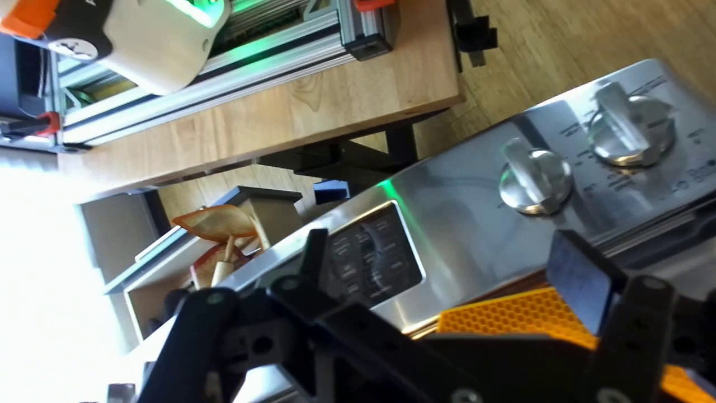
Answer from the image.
**Please report the distance between the lens and the spot at pixel (452, 288). [inches]**
Looks like 12.6 inches.

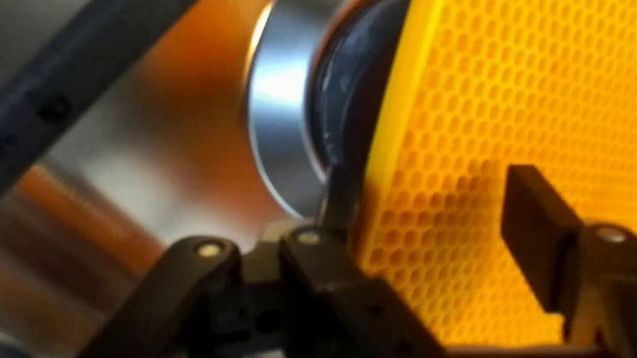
**Please report the distance between the lens and the spot at pixel (486, 91). [inches]**
Looks like 6.5 inches.

